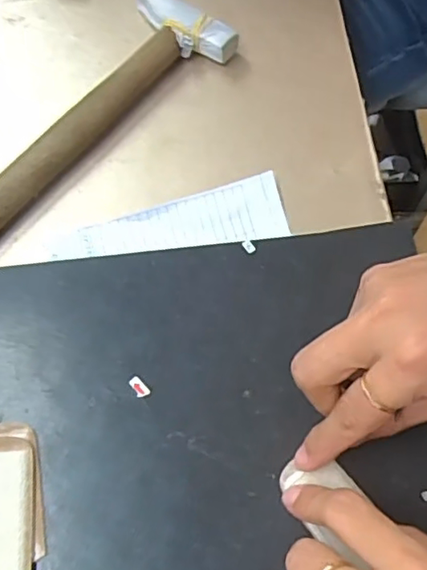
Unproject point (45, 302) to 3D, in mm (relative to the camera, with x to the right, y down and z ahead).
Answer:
(-89, 10, 314)

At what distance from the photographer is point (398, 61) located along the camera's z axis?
1.982 ft

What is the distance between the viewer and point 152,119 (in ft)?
1.29

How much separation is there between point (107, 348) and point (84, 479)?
66 millimetres

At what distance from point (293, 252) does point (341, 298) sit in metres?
0.04

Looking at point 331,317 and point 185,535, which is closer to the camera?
point 185,535

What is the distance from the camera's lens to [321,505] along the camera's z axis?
237 mm

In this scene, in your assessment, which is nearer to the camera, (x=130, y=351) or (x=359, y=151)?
(x=130, y=351)

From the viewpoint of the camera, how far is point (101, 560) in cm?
26.2

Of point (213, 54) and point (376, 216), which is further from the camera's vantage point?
point (213, 54)

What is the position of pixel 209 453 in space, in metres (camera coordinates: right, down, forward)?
(-0.002, 0.083, 0.282)

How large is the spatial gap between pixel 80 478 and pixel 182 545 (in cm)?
5.7

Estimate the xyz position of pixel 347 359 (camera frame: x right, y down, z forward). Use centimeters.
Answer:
(5.7, 3.1, 24.3)

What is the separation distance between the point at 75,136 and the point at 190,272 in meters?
0.12

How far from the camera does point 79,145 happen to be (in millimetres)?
372

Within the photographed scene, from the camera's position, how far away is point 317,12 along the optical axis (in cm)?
43.9

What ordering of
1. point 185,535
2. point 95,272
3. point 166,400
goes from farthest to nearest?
point 95,272 → point 166,400 → point 185,535

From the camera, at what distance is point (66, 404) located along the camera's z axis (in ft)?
0.96

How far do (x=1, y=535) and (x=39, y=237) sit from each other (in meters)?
0.17

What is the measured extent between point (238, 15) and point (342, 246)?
8.01 inches

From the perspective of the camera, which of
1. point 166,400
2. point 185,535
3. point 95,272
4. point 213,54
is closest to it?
point 185,535

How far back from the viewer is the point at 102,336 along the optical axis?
0.31 metres

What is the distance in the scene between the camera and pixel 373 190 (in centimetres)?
37.0
